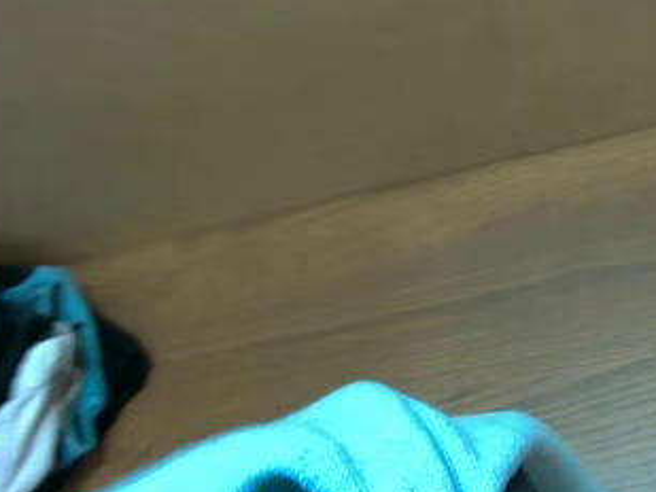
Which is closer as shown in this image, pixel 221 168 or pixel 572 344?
pixel 572 344

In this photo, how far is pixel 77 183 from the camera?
794 millimetres

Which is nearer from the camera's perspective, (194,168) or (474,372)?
(474,372)

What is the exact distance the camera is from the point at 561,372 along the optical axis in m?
0.59

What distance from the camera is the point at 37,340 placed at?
0.69m

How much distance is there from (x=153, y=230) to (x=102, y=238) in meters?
0.06

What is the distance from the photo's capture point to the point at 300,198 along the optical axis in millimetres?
802

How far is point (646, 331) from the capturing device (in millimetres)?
575

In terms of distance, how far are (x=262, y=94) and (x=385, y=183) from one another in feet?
0.58

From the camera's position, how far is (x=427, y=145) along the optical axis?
2.372 feet

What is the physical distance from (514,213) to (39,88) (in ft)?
1.55

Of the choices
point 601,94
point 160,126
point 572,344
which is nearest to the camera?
point 572,344

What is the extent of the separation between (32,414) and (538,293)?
47.4 cm

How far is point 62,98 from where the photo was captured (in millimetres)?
695

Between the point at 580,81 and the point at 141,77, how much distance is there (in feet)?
1.37

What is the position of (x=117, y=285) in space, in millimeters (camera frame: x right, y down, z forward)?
(-246, 47, 872)

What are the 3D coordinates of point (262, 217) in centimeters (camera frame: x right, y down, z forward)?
(-7.4, -3.4, 83.2)

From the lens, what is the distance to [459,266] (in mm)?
691

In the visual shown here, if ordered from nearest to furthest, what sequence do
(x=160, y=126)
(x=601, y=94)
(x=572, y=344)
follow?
1. (x=572, y=344)
2. (x=601, y=94)
3. (x=160, y=126)

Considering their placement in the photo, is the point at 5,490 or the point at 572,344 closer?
the point at 572,344

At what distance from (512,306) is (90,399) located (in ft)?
1.39

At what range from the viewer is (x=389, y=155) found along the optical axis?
0.74 m

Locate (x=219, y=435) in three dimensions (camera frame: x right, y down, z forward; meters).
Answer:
(-0.102, 0.186, 0.701)
